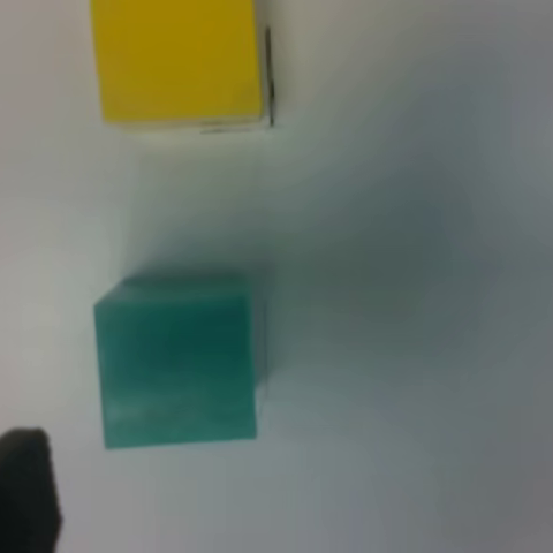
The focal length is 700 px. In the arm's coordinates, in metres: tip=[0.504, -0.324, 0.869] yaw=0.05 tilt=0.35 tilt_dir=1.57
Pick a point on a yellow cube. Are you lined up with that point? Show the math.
Yellow cube: at (177, 58)
Going straight down, the gripper lands at: (269, 361)
Error right in the image ≈ -0.025 m
Error up in the image ≈ 0.082 m
Image right, in the arm's axes = (cos(yaw), sin(yaw)) = (cos(0.05), sin(0.05)) = (0.999, 0.050)
Image up, in the arm's axes = (-sin(yaw), cos(yaw)) = (-0.050, 0.999)
Move = error right × image right + error up × image up = -0.025 × (0.999, 0.050) + 0.082 × (-0.050, 0.999) = (-0.029, 0.081) m
Goal = tip + move = (0.504, -0.324) + (-0.029, 0.081) = (0.475, -0.243) m
Length of the move = √((-0.029)² + 0.081²) = 0.086 m
Lined up (within 0.02 m)? 0.086 ≥ 0.02, so no
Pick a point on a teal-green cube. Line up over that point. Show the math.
Teal-green cube: at (177, 360)
Going straight down, the gripper lands at: (269, 361)
Error right in the image ≈ -0.025 m
Error up in the image ≈ 0.004 m
Image right, in the arm's axes = (cos(yaw), sin(yaw)) = (cos(0.05), sin(0.05)) = (0.999, 0.050)
Image up, in the arm's axes = (-sin(yaw), cos(yaw)) = (-0.050, 0.999)
Move = error right × image right + error up × image up = -0.025 × (0.999, 0.050) + 0.004 × (-0.050, 0.999) = (-0.025, 0.003) m
Goal = tip + move = (0.504, -0.324) + (-0.025, 0.003) = (0.479, -0.321) m
Length of the move = √((-0.025)² + 0.003²) = 0.025 m
Lined up to begin with (within 0.02 m)? 0.025 ≥ 0.02, so no
